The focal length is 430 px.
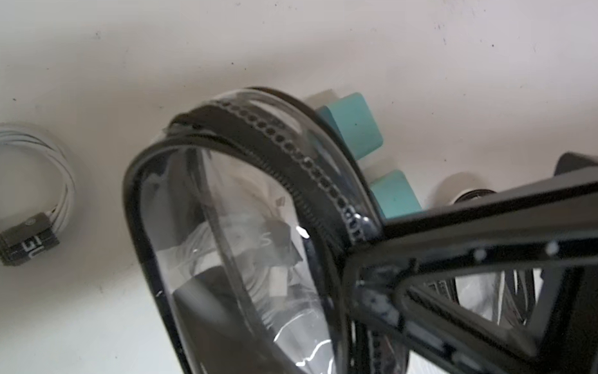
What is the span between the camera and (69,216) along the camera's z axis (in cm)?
23.8

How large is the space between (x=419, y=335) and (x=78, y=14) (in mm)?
257

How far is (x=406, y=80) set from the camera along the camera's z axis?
0.34 metres

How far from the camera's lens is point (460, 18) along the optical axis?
1.237 feet

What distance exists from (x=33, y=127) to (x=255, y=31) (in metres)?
0.15

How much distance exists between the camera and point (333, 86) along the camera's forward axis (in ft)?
1.04

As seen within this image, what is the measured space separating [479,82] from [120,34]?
28.7 cm

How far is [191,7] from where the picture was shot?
288 millimetres

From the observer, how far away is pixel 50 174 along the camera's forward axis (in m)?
0.24

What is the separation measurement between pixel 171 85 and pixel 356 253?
20.3 cm

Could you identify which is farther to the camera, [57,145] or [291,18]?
[291,18]

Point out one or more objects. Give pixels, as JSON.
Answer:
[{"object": "clear oval pouch", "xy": [241, 275]}, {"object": "coiled white cable", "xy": [3, 188]}]

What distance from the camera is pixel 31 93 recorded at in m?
0.25

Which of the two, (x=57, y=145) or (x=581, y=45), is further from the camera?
(x=581, y=45)

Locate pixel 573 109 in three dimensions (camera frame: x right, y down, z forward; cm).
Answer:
(27.2, -7.1, 40.9)

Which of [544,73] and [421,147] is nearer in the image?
[421,147]

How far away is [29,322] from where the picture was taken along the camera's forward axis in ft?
0.74

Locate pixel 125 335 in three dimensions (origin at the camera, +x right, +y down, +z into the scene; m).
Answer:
(-0.093, 0.075, 0.240)
